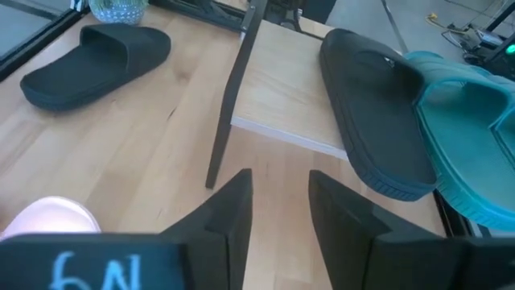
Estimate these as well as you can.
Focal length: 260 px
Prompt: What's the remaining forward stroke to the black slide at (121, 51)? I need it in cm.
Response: 35.7

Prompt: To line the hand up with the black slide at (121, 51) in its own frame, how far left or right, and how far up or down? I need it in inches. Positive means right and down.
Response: (-9.3, -1.9)

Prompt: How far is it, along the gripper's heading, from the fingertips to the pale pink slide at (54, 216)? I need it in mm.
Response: 122

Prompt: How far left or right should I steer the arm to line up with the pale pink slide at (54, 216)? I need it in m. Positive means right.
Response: -0.216

